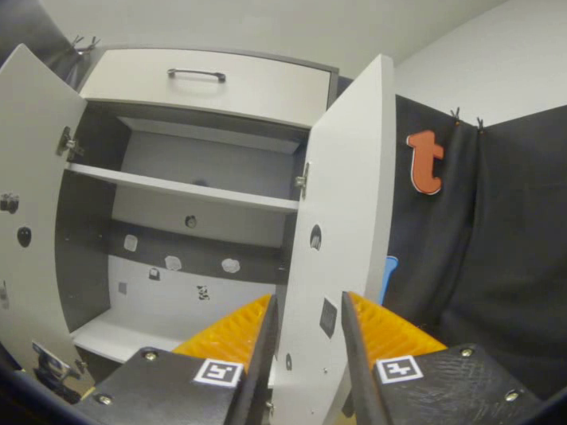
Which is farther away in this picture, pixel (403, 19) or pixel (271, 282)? pixel (403, 19)
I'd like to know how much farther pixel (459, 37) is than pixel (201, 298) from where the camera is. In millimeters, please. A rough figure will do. 488 millimetres
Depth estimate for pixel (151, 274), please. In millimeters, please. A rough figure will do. 640 millimetres
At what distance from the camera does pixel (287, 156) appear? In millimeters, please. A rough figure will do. 708 millimetres
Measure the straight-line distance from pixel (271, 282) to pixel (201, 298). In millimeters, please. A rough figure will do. 209 millimetres
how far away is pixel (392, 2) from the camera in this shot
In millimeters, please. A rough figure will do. 1137 millimetres
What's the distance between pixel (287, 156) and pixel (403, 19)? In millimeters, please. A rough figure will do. 1866 millimetres
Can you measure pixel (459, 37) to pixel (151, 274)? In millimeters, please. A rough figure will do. 2465 millimetres
